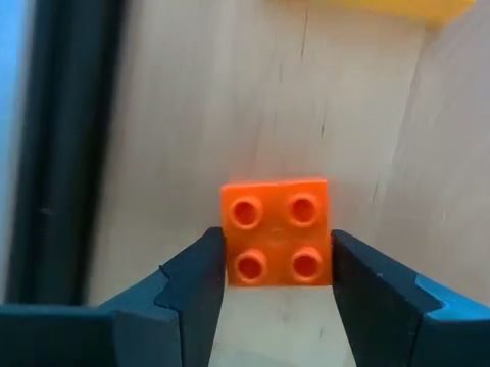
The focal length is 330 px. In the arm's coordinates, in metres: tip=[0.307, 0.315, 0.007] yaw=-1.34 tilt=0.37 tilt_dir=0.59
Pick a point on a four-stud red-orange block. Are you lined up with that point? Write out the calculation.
Four-stud red-orange block: pixel (276, 212)
Where the gripper would land: (278, 244)
Offset right in the image ≈ 0.000 m
Offset up in the image ≈ 0.011 m
Image right, in the arm's axes = (cos(yaw), sin(yaw)) = (cos(-1.34), sin(-1.34)) = (0.229, -0.973)
Image up, in the arm's axes = (-sin(yaw), cos(yaw)) = (0.973, 0.229)
Move = offset right · image right + offset up · image up = 0.000 · (0.229, -0.973) + 0.011 · (0.973, 0.229) = (0.011, 0.003) m
Goal = tip + move = (0.307, 0.315) + (0.011, 0.003) = (0.318, 0.318) m
Length of the move = √(0.011² + 0.003²) = 0.011 m
Lined up (within 0.02 m)? 0.011 < 0.02, so yes
